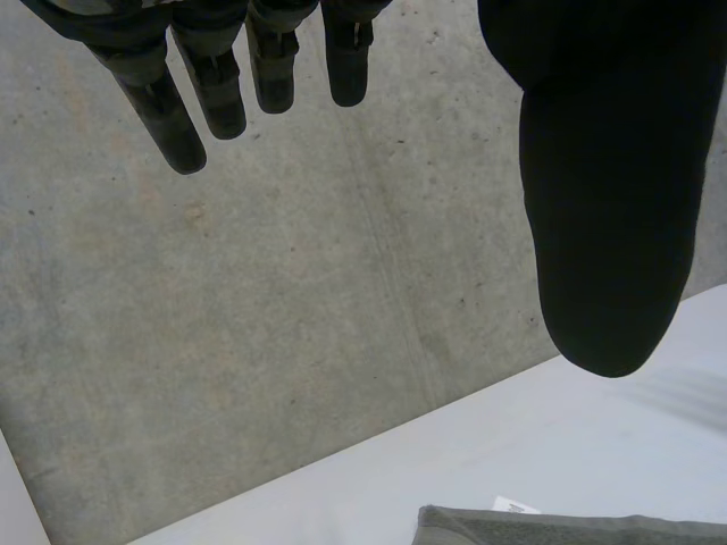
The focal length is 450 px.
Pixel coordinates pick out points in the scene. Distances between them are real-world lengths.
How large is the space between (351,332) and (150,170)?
1.214ft

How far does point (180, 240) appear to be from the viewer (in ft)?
2.06

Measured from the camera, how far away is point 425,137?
0.71 metres

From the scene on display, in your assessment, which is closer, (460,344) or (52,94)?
(52,94)

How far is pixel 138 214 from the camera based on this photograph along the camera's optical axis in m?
0.61

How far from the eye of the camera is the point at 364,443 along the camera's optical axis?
69.2 centimetres

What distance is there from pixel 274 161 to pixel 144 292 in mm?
261

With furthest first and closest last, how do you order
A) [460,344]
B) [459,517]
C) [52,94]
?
[460,344] > [52,94] > [459,517]

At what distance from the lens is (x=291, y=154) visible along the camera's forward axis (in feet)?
2.17

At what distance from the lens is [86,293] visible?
0.60 meters

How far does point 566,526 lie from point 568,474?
0.258ft

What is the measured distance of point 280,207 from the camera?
65.9 cm

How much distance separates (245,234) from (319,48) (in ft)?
0.99

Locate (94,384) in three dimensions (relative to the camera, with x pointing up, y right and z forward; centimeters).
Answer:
(-14.9, -37.1, 60.9)

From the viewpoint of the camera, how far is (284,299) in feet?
2.18

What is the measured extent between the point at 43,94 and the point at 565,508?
785 millimetres

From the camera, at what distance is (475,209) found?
734mm

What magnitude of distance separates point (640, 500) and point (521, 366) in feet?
1.19

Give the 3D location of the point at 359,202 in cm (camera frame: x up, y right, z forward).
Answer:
(11.3, -0.8, 68.8)

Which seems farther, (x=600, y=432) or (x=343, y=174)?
(x=343, y=174)

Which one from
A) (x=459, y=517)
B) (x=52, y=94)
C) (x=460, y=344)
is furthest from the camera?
(x=460, y=344)

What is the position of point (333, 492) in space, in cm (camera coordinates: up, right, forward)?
(-28.3, -4.1, 58.1)
